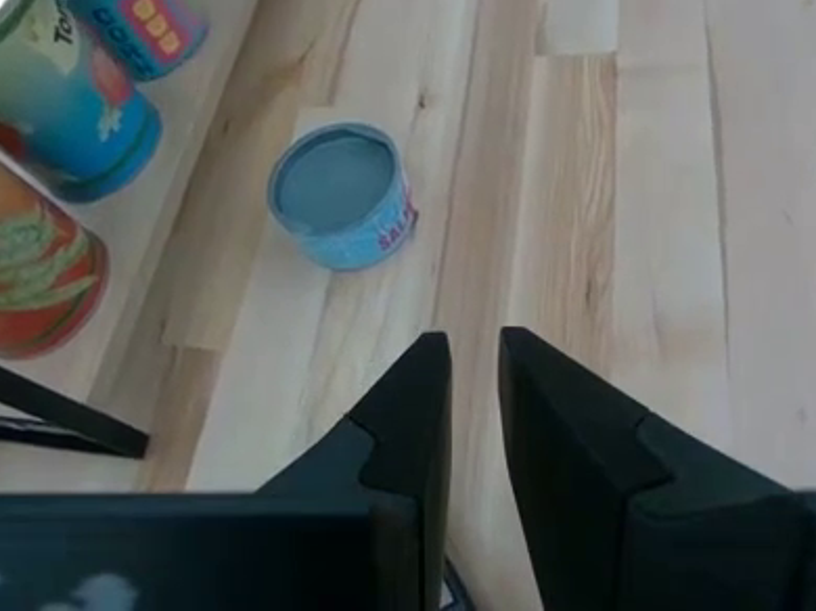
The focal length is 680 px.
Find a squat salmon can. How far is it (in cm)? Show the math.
Pixel: (342, 199)
Endpoints: (316, 128), (363, 269)
Size in the image = sqrt((363 - 316)^2 + (269 - 128)^2) = 149 px
Real size: about 7.4 cm
Distance = focal length * real size / size in the image = 680 * 7.4 / 149 = 33.8 cm
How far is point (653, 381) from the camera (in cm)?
27.1
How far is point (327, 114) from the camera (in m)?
0.388
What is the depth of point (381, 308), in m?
0.316
